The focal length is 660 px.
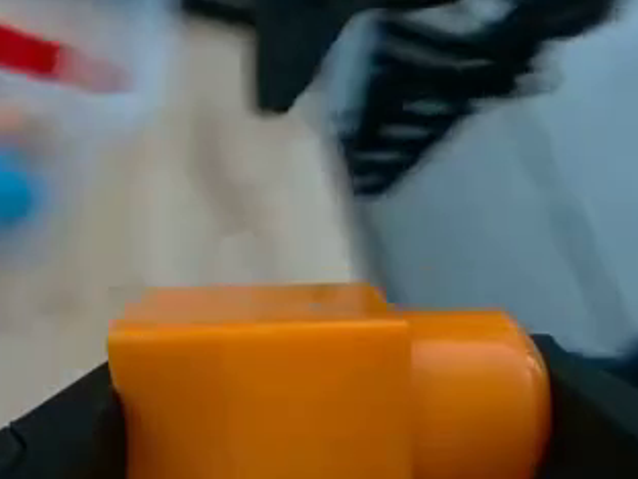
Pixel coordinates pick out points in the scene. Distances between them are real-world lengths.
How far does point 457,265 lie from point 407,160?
53.43 inches

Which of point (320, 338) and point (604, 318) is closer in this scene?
point (320, 338)

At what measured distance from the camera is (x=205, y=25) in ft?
1.83

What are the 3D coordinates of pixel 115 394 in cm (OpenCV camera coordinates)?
(-2.6, 2.0, 8.3)

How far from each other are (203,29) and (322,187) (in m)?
0.17

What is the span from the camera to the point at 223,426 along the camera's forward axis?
0.08m

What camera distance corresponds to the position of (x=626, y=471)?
0.07m

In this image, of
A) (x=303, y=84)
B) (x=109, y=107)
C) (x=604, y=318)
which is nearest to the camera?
(x=303, y=84)

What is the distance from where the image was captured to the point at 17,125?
12.84 inches

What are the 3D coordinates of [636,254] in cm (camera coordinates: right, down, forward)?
(88.6, 4.4, 193.5)

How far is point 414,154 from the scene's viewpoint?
0.79 m

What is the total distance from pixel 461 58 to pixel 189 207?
0.40 meters

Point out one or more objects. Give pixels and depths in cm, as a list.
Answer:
- orange brick [287, 441]: 8.3 cm

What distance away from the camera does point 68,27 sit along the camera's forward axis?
18.52 inches

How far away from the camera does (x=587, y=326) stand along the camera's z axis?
6.318ft

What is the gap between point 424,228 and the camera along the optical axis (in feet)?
7.00

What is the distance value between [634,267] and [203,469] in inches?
80.81

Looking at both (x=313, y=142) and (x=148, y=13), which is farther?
(x=313, y=142)
